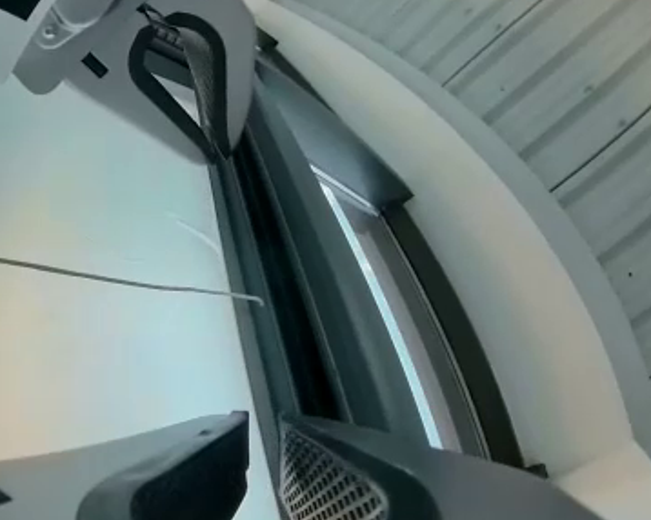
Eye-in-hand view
lens-to-spot at (15, 310) distance: 89 mm
the spot at (484, 339) range from camera: 709 mm
measured depth of the spot at (210, 122): 149 mm
line length the spot at (297, 299) to the spot at (490, 179): 867 mm
the spot at (490, 179)/the spot at (297, 299) farther from lens: the spot at (490, 179)
